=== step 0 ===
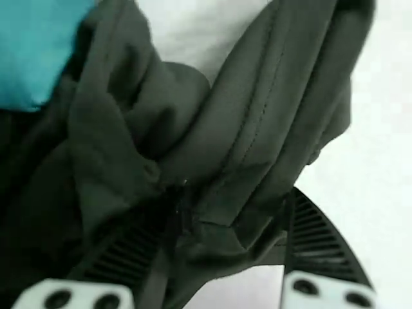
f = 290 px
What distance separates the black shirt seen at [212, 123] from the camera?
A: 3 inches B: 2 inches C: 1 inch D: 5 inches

D: 5 inches

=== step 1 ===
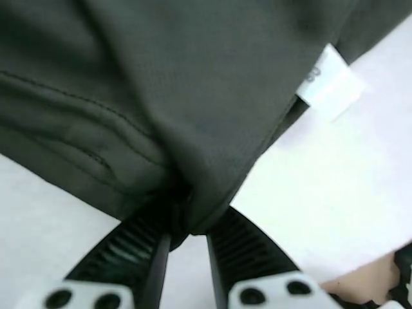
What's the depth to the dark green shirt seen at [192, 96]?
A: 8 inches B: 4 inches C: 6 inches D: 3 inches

B: 4 inches

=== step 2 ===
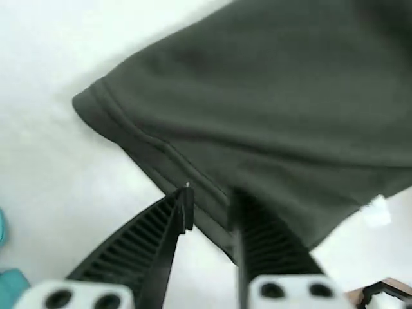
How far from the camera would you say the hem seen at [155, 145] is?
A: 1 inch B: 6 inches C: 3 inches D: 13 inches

B: 6 inches

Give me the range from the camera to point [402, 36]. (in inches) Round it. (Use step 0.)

5 inches

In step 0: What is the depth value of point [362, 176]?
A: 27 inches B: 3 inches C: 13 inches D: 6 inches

D: 6 inches

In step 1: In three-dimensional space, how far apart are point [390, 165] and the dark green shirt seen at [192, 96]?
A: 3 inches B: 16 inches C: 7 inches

A: 3 inches

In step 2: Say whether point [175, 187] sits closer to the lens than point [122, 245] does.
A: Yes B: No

B: No

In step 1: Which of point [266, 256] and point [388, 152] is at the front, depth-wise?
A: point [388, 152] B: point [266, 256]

B: point [266, 256]

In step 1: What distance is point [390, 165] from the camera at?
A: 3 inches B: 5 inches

B: 5 inches

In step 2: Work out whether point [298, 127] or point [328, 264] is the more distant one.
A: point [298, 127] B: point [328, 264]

B: point [328, 264]

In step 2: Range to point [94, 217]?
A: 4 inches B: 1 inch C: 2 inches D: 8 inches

D: 8 inches

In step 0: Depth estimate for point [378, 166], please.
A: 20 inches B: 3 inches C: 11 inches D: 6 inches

D: 6 inches

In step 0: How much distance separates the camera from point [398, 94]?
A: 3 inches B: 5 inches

B: 5 inches

